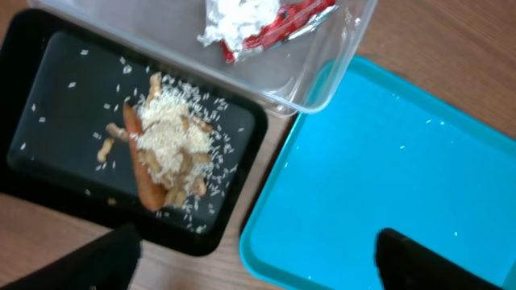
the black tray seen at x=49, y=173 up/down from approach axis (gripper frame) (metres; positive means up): -0.089
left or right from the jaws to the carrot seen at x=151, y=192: left
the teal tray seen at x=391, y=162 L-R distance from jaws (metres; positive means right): 0.178
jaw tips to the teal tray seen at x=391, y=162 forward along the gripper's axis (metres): 0.233
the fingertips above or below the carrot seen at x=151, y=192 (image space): below
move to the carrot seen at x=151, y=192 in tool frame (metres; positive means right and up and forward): [-0.120, -0.103, 0.168]
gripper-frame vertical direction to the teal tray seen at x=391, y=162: down
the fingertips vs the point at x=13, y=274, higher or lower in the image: higher
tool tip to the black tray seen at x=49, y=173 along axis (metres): 0.185
